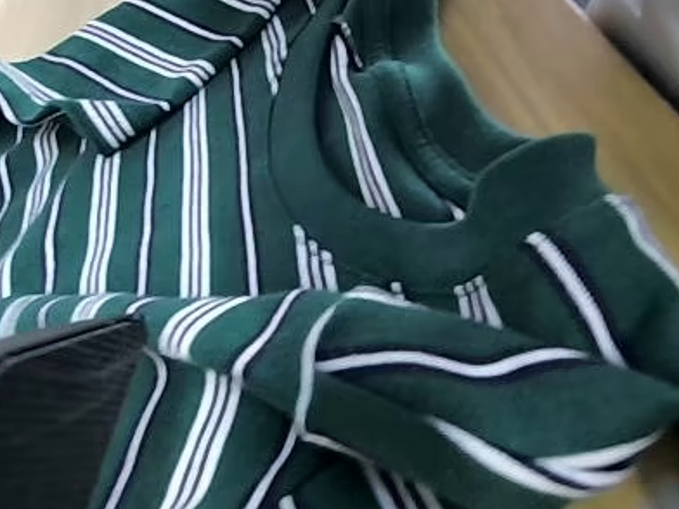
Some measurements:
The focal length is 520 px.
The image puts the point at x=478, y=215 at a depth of 9 cm.
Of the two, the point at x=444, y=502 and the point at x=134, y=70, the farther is the point at x=134, y=70.
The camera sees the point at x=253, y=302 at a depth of 11 cm.
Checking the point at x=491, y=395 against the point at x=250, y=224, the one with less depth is the point at x=491, y=395.
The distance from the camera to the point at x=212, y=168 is 17 cm.
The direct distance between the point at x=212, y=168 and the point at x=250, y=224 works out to 3 cm.
